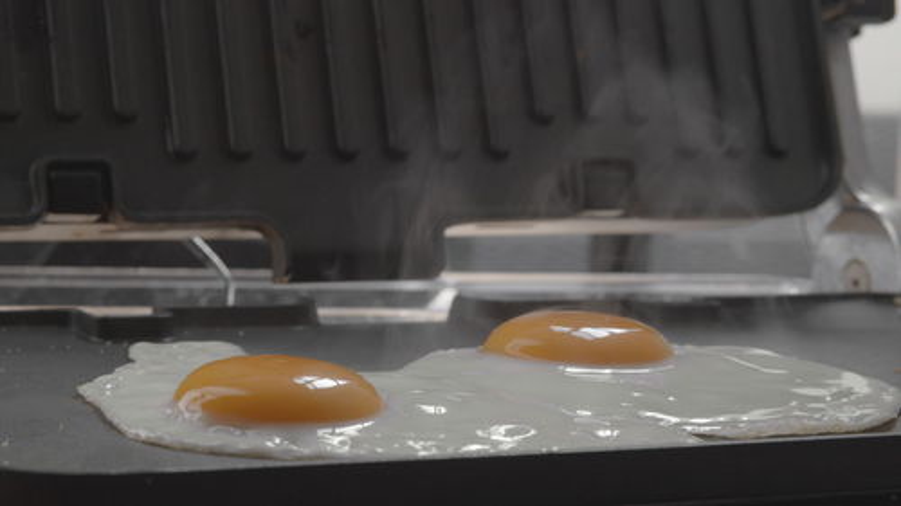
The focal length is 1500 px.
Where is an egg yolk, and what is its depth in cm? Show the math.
Pixel: (276, 391)
Edge pixels: (177, 389), (381, 398)
Span in pixels = √((381 − 177)² + (398 − 389)²) = 204 px
Actual span ≈ 4.0 cm
Depth = focal length × actual span ÷ span in pixels = 1500 × 4.0 ÷ 204 = 29.4 cm
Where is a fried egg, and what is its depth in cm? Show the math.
Pixel: (328, 429)
Edge pixels: (80, 391), (696, 440)
Span in pixels = √((696 − 80)² + (440 − 391)²) = 618 px
Actual span ≈ 12.0 cm
Depth = focal length × actual span ÷ span in pixels = 1500 × 12.0 ÷ 618 = 29.1 cm
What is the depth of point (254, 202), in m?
0.43
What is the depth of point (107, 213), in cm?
42.1
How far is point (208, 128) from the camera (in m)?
0.43
